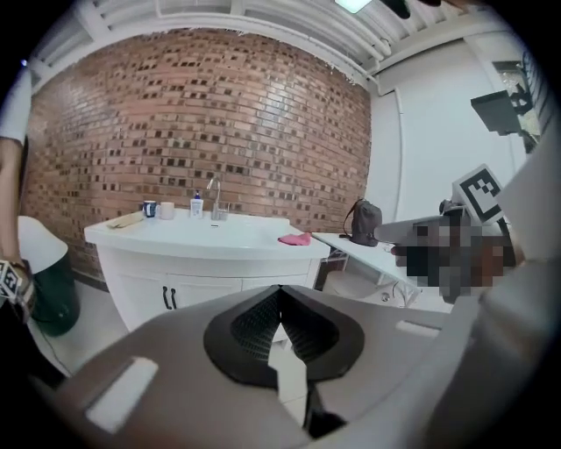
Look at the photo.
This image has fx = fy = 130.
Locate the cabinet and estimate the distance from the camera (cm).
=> (175, 286), 40.4 cm
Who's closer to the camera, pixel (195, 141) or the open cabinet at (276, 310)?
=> not in view
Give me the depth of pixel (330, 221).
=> 118.4 cm
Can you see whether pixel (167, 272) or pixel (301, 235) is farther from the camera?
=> pixel (301, 235)
